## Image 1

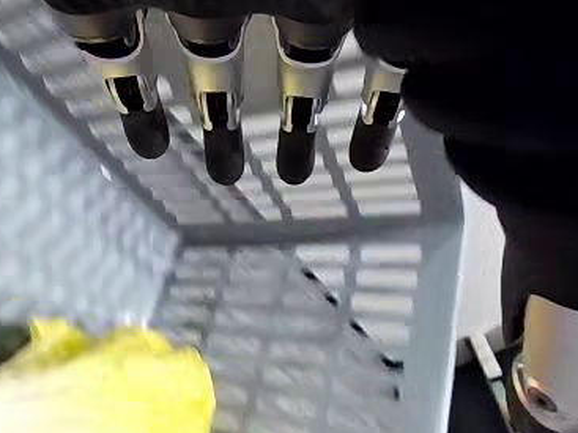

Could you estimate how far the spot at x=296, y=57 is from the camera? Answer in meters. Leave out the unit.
0.139
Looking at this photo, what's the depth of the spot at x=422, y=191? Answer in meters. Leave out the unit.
0.260
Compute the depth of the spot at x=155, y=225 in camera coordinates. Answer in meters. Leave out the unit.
0.349
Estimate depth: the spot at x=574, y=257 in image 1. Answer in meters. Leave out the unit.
0.093
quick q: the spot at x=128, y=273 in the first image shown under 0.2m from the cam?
No
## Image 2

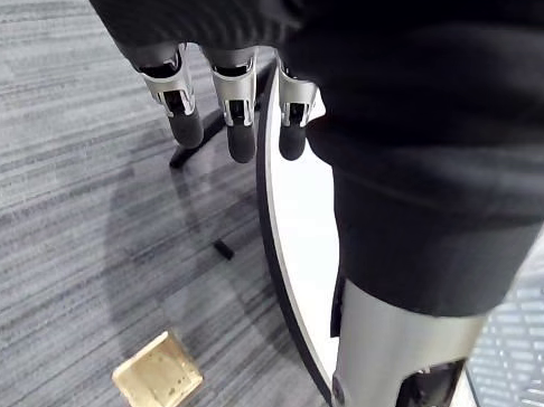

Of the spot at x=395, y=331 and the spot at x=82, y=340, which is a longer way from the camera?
spot at x=82, y=340
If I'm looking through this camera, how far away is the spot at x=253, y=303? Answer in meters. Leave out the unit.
0.698
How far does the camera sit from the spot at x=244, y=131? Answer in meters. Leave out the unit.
0.192
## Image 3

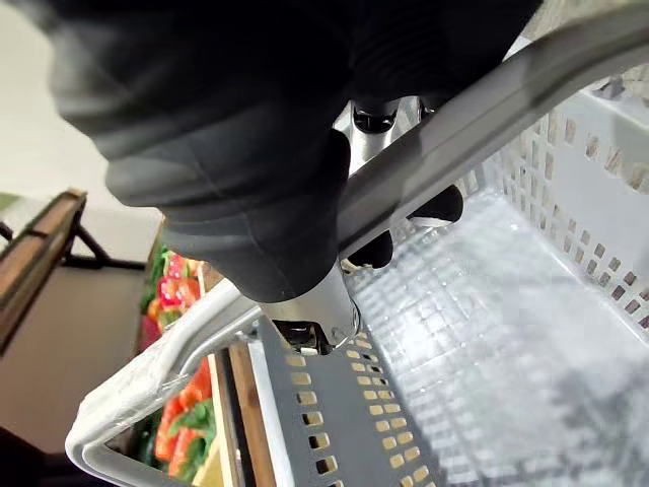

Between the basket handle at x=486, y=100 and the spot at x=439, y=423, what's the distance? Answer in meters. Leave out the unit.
0.307
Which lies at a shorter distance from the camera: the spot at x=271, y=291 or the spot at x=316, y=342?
spot at x=271, y=291
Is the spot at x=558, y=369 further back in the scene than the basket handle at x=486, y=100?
Yes
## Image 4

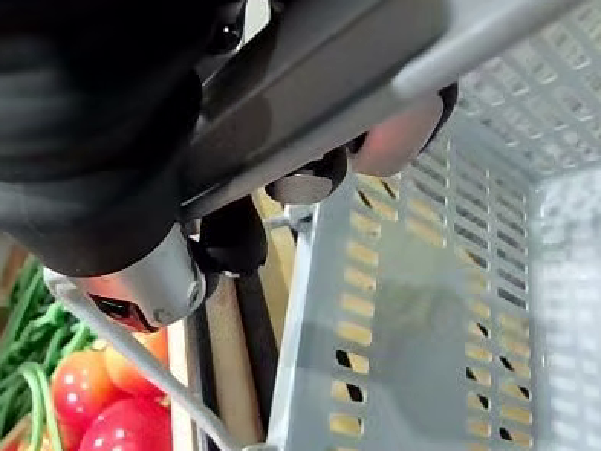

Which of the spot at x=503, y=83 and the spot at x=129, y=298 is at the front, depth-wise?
spot at x=129, y=298
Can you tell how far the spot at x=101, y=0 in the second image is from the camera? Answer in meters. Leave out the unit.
0.077
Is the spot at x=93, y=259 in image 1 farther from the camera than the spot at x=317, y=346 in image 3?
Yes
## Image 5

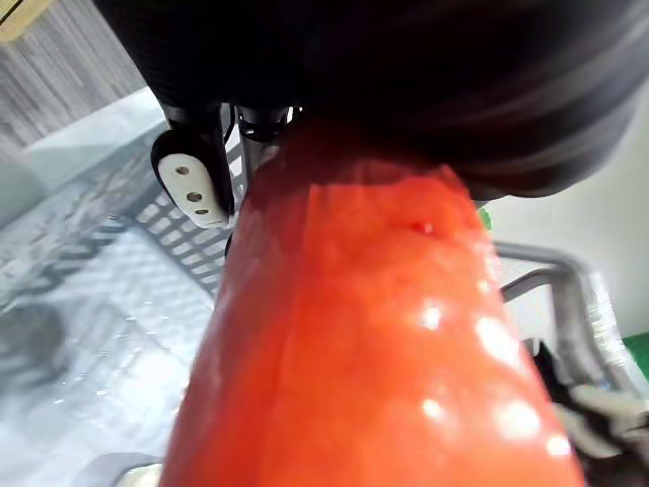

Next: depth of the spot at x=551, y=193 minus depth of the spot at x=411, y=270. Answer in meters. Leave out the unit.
0.023
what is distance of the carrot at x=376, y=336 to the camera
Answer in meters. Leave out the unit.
0.057
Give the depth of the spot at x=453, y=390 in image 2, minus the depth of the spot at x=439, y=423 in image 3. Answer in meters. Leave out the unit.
-0.224
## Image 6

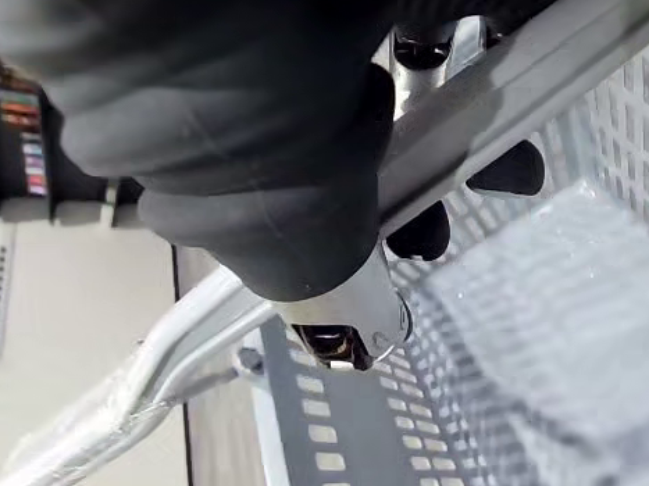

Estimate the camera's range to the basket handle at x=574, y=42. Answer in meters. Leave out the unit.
0.075
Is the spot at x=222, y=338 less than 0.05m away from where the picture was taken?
No
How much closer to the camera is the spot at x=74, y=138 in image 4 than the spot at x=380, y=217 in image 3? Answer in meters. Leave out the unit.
0.039
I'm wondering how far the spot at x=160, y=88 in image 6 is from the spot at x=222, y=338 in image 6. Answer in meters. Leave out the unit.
0.067
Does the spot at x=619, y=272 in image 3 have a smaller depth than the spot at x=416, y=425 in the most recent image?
Yes
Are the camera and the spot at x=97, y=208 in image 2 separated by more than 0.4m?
Yes
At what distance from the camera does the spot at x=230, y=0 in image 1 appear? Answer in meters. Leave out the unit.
0.077
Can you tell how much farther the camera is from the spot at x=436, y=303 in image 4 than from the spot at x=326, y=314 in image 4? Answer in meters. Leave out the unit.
0.062
